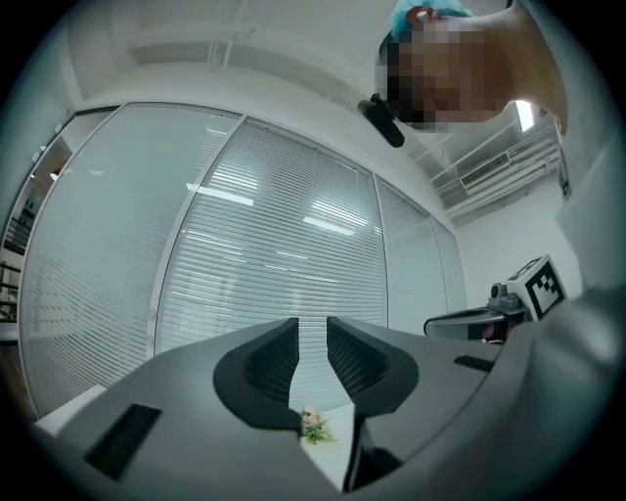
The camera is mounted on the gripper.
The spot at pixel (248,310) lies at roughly 0.493 meters from the camera.
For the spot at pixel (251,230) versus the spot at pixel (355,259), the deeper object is the spot at pixel (355,259).
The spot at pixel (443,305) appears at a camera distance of 1.201 meters.
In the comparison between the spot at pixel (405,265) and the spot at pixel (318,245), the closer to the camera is the spot at pixel (318,245).
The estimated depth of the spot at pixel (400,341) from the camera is 0.064 meters.
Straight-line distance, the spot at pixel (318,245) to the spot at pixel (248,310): 0.418 meters.
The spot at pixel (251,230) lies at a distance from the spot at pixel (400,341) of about 0.615 meters.
